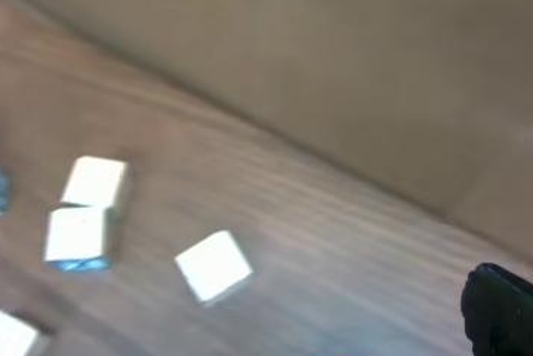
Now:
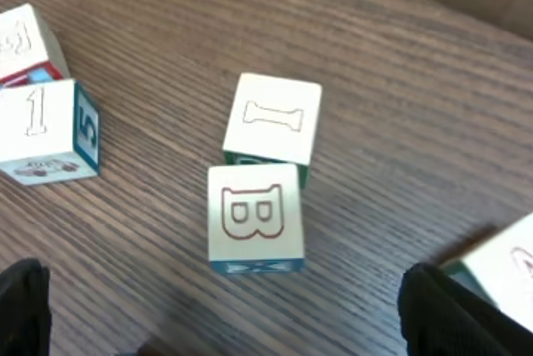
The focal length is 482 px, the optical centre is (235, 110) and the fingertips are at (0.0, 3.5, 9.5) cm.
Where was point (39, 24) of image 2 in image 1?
out of view
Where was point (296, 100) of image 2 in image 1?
[108, 172]
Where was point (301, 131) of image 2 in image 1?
[109, 189]
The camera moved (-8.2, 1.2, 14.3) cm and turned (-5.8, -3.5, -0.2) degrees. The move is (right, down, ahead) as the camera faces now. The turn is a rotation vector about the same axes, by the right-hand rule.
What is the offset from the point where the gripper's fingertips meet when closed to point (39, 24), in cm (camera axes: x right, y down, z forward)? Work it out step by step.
Match in image 1: out of view, so can't triangulate
Estimated depth ≈ 19.4 cm
Right of the camera = (x - centre x) · depth / focal length = (39 - 235) · 19.4 / 482 = -7.9 cm
Down from the camera = (y - centre y) · depth / focal length = (24 - 110) · 19.4 / 482 = -3.5 cm
Offset = (right, down, depth) - fingertips = (-7.9, -3.5, 19.4) - (0.0, 3.5, 9.5) = (-7.9, -7.0, 9.9) cm
Between the fingers? no
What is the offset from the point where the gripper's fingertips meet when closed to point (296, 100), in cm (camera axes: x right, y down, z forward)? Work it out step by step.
Match in image 1: (108, 172)
Lens distortion: small
With the camera's turn undone = (108, 172) rotated by (5.8, 3.5, 0.2) degrees = (140, 122)
Disparity in x = 140 - 296 = -156 px
Pixels from centre = 140 - 235 = -95 px
Depth = (focal length · move right - pixels from centre · move ahead) / disparity = (482 · (-8.2) - (-95) · 14.3) / (-156) = (-3952.4 - (-1358.5)) / (-156) = -2593.9 / (-156) = 16.6 cm
Right of the camera = (x - centre x) · depth / focal length = (296 - 235) · 16.6 / 482 = 2.1 cm
Down from the camera = (y - centre y) · depth / focal length = (100 - 110) · 16.6 / 482 = -0.3 cm
Offset = (right, down, depth) - fingertips = (2.1, -0.3, 16.6) - (0.0, 3.5, 9.5) = (2.1, -3.8, 7.1) cm
Between the fingers? no
